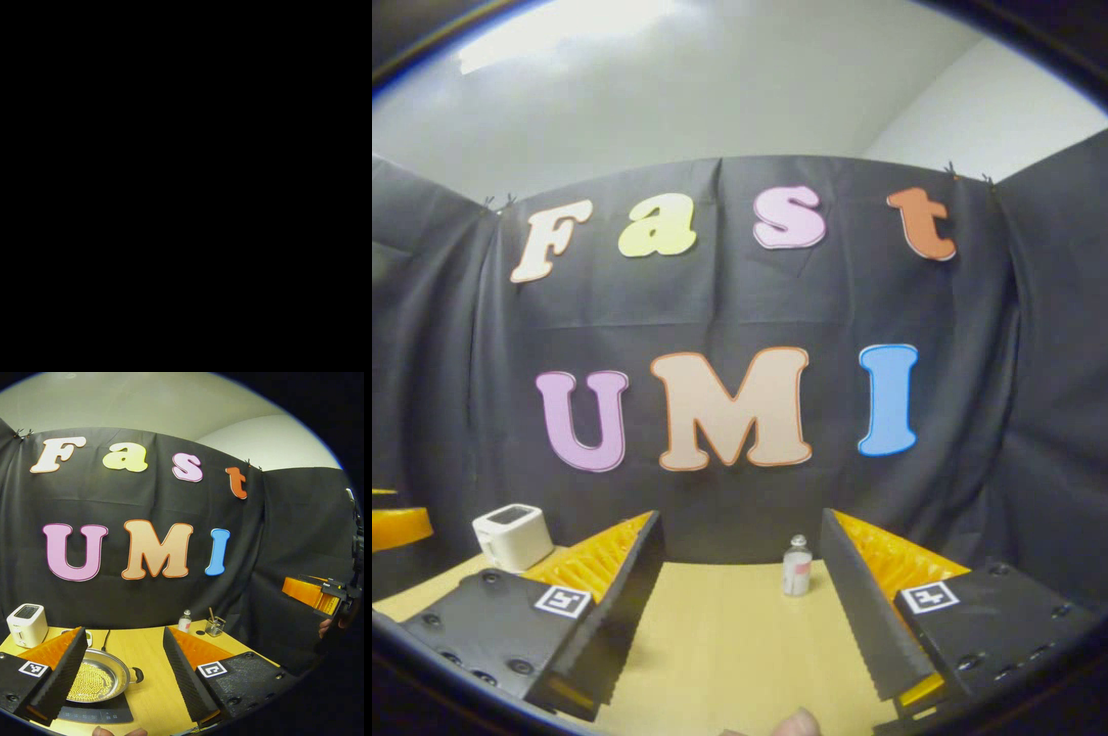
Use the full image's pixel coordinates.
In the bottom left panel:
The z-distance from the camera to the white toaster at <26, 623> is 0.314 m.
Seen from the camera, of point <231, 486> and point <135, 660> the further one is point <231, 486>.
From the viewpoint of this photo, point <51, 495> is 0.496 m away.
